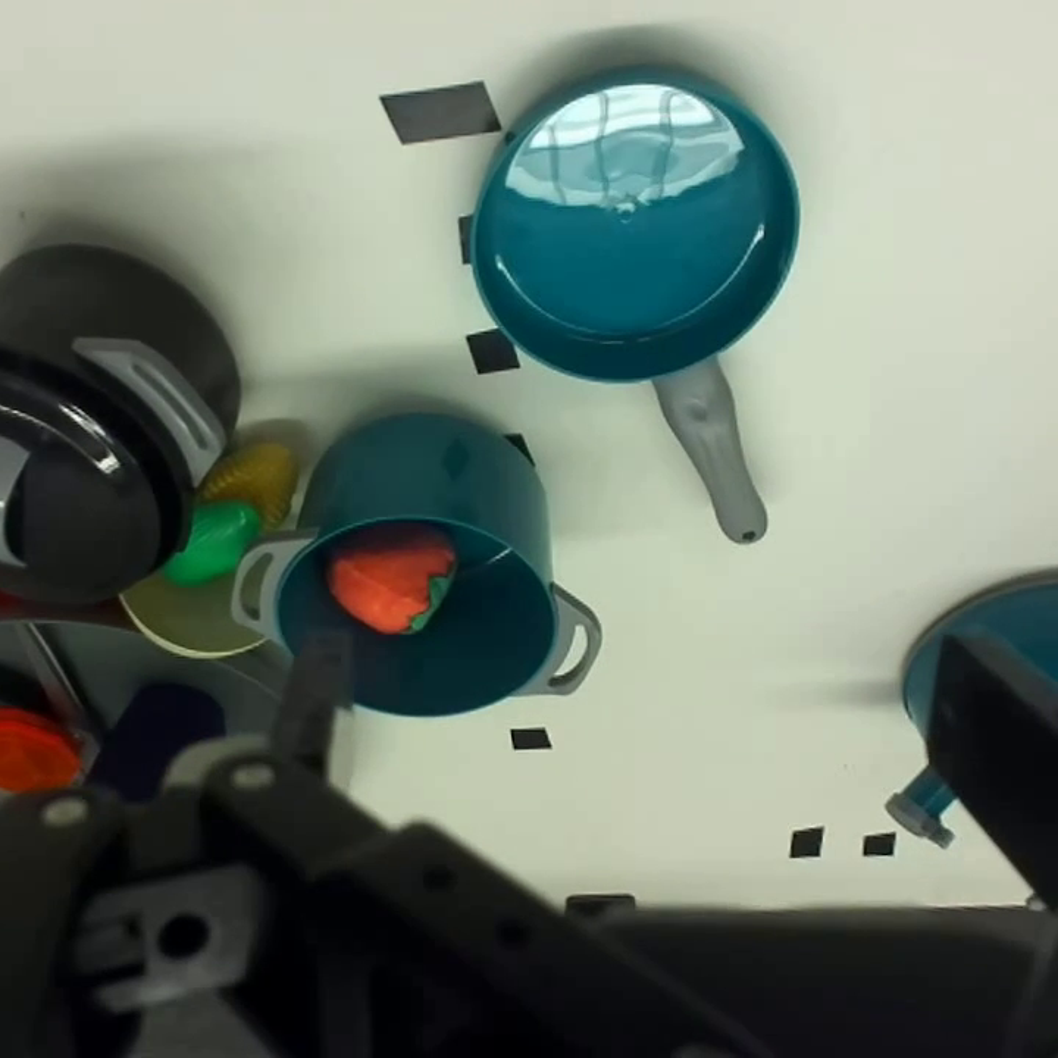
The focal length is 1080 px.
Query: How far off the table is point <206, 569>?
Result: approx. 47 mm
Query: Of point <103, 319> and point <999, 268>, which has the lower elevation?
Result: point <999, 268>
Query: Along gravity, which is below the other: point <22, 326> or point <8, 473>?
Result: point <22, 326>
